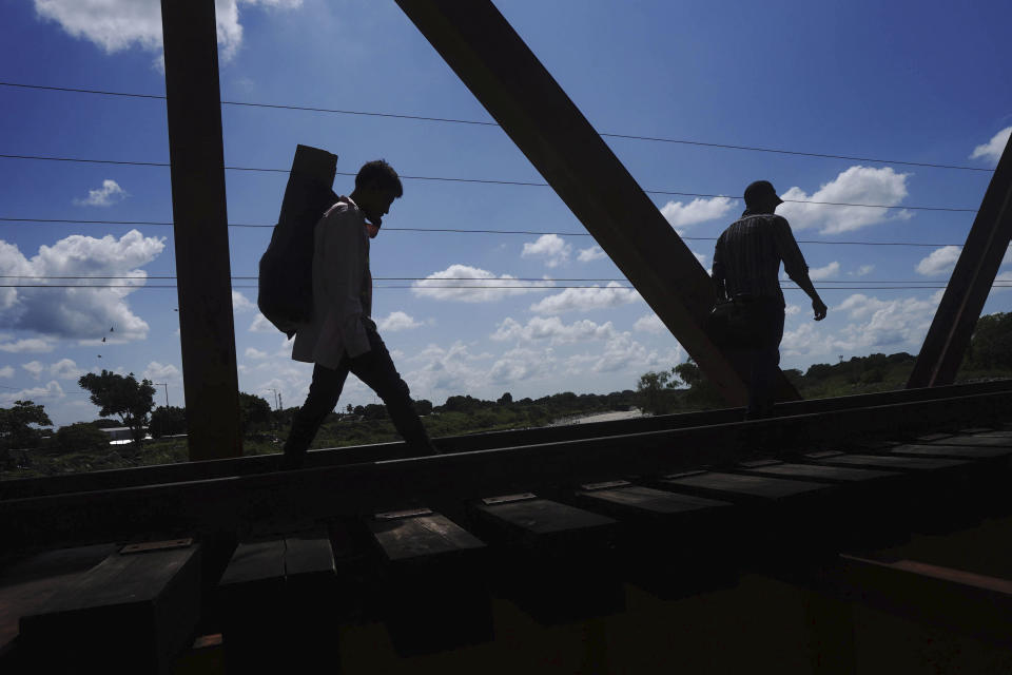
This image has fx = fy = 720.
Q1. How much does the white long-sleeve shirt at [338, 290] measure along its longest side? Round it.
A1. 0.8 m

Q2. Length of the man in white shirt at [349, 317]? Round it.
A2. 1.5 m

Q3. What's the physical length of the backpack at [296, 242]? Round it.
A3. 0.9 m

Q4. Which has more distance from the camera: the man in white shirt at [349, 317] or the man in striped shirt at [761, 286]?
A4. The man in striped shirt

